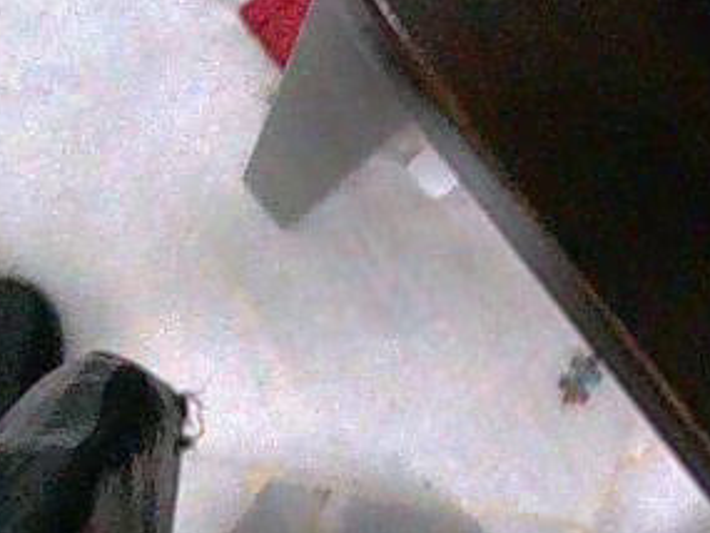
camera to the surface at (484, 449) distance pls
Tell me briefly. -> About 63.4 centimeters.
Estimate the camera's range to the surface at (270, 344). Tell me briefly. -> Close to 61.6 centimeters.
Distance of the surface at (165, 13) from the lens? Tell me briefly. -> 61.0 centimeters or so.
